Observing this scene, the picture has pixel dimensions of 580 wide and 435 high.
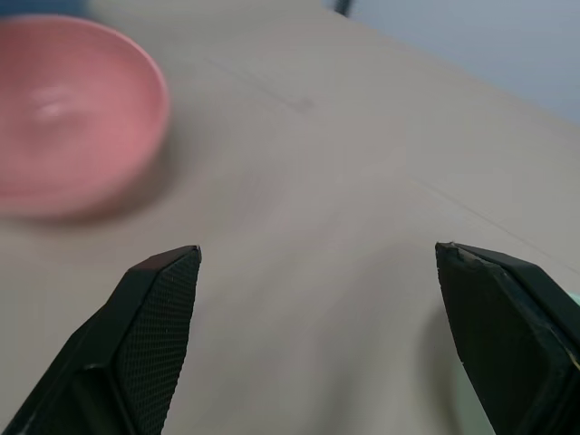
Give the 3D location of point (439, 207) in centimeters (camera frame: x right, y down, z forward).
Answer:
(14.3, -0.9, 33.1)

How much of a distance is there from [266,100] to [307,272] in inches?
8.46

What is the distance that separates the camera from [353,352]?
0.210m

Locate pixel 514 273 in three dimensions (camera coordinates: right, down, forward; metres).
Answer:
(0.046, 0.011, 0.071)

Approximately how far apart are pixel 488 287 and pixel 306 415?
0.138 metres

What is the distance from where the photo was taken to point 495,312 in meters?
0.070

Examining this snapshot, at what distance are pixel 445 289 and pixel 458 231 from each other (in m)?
0.248

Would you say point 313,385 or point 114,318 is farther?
point 313,385

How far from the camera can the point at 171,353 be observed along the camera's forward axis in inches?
3.06

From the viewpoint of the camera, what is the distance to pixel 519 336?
0.063 m

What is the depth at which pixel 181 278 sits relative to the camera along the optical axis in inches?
3.39

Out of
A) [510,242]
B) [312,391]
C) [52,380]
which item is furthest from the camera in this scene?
[510,242]

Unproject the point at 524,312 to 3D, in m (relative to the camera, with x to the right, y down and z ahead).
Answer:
(0.043, 0.017, 0.064)

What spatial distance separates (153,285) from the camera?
0.070 metres

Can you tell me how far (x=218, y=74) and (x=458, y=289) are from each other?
1.202 feet

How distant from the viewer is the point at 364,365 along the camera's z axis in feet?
0.677

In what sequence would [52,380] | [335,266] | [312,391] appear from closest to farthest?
[52,380] → [312,391] → [335,266]

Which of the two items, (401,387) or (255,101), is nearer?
(401,387)

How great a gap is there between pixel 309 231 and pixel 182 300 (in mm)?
184

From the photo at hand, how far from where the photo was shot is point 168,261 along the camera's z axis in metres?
0.082

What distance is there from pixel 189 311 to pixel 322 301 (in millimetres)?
145

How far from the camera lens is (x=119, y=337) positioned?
0.059 meters

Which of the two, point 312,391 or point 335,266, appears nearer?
point 312,391
